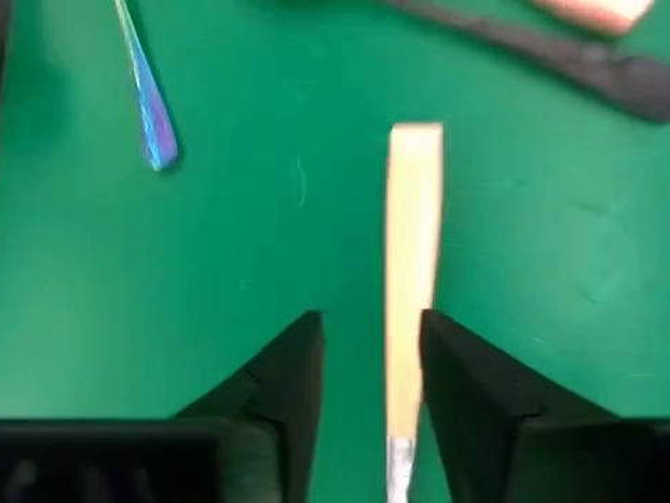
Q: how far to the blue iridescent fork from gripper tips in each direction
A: About 3.4 inches left, 1.5 inches up and 4.4 inches forward.
